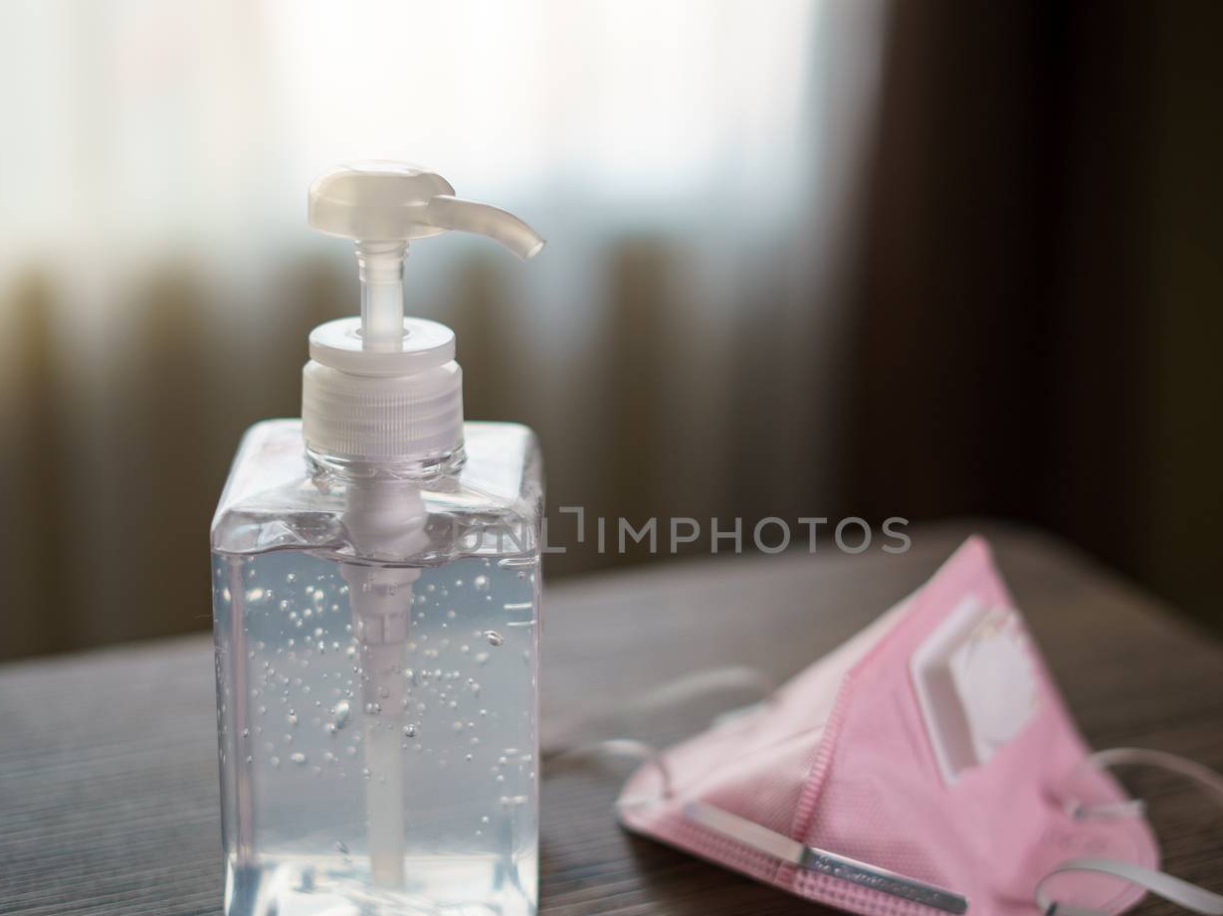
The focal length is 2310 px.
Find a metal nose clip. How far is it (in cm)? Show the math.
Position in the image: (825, 859)
Opposite edges: (685, 812), (964, 910)
Apparent size = √((964 - 685)² + (910 - 812)²) = 296 px
True size ≈ 6.6 cm
Distance = focal length · true size / apparent size = 2310 · 6.6 / 296 = 51.5 cm
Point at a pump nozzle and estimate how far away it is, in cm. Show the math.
Position in the image: (385, 437)
Opposite edges: (379, 882), (398, 162)
Apparent size = √((398 - 379)² + (882 - 162)²) = 720 px
True size ≈ 14.8 cm
Distance = focal length · true size / apparent size = 2310 · 14.8 / 720 = 47.5 cm
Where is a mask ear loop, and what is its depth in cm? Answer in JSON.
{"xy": [1157, 877], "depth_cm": 51.1}
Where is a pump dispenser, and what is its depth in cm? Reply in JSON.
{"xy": [379, 621], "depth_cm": 48.6}
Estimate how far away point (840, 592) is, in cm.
66.7
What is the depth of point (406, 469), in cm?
48.0
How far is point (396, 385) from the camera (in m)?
0.472
